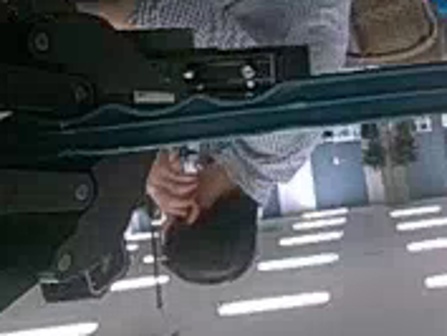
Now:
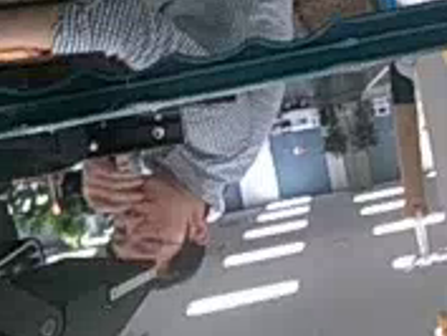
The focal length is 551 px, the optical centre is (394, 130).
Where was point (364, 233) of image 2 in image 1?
[399, 248]
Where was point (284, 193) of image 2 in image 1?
[321, 203]
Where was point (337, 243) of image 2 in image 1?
[370, 256]
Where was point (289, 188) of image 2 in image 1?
[326, 198]
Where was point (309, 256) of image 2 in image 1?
[342, 267]
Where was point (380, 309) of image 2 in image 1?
[409, 326]
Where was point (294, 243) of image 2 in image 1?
[327, 254]
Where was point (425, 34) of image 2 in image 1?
moved
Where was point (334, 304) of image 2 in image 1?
[364, 317]
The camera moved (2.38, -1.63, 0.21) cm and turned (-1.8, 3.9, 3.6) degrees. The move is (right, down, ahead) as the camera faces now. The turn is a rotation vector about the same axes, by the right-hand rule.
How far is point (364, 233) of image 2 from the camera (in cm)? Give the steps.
Same point in image 1: (399, 248)
Lens distortion: small
Without the rotation = (399, 248) rotated by (1.8, -3.9, -3.6) degrees = (368, 231)
Shift in x = 368 - 364 = 4 px, too small to triangulate
Depth ≈ 400.8 cm
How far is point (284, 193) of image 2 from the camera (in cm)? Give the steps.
Same point in image 1: (321, 203)
Lens distortion: small
Without the rotation = (321, 203) rotated by (1.8, -3.9, -3.6) degrees = (287, 192)
Shift in x = 287 - 284 = 3 px, too small to triangulate
Depth ≈ 468.1 cm
